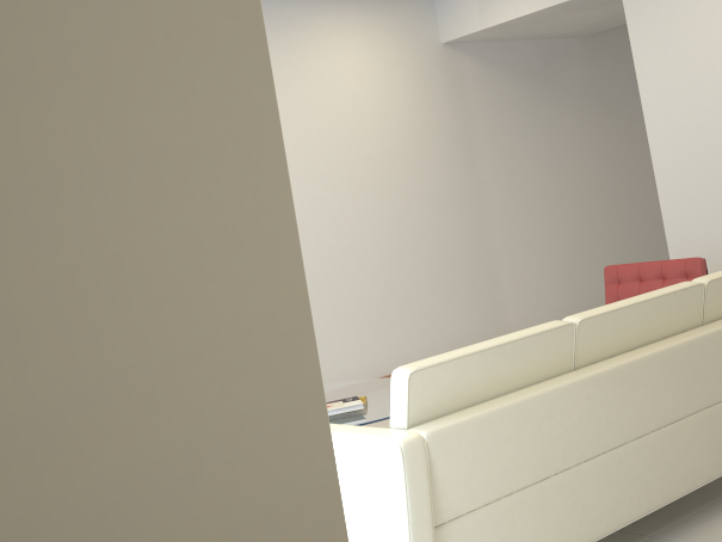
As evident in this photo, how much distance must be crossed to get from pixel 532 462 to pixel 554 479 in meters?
0.14

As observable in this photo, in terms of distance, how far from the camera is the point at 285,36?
817 centimetres

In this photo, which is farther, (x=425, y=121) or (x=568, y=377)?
(x=425, y=121)

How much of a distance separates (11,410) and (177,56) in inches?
14.4

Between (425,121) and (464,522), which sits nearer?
(464,522)

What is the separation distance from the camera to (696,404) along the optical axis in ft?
13.4

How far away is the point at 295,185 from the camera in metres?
8.15

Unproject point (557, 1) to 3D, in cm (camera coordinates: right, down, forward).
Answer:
(154, -210, 806)

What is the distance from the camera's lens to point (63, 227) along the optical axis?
0.96 meters

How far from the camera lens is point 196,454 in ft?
3.38

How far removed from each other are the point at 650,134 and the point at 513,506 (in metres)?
4.88

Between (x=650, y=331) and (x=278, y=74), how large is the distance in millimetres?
4785

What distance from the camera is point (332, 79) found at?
8.41 m

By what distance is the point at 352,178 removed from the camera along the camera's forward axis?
27.8ft

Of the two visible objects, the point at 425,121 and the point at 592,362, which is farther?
the point at 425,121

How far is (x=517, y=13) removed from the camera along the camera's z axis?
331 inches

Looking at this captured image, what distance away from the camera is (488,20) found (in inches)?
341

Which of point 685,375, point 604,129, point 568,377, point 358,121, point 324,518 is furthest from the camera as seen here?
point 604,129

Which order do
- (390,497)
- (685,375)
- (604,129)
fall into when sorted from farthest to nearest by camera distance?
(604,129), (685,375), (390,497)

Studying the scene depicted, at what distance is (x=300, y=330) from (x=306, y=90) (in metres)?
7.30

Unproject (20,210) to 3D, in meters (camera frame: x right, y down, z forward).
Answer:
(-0.30, -0.05, 0.94)

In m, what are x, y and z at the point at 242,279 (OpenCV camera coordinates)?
(-0.12, 0.01, 1.07)

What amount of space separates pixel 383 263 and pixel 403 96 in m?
1.44
